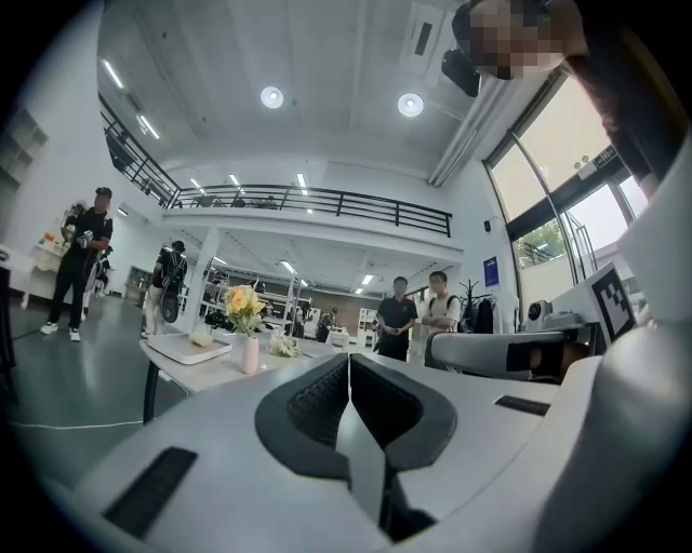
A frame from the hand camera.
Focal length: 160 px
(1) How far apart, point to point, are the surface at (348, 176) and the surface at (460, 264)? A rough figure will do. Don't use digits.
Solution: three hundred thirteen centimetres
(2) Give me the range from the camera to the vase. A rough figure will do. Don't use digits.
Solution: forty-five centimetres
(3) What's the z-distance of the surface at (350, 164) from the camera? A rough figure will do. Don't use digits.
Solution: three hundred sixty centimetres
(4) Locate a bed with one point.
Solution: not found
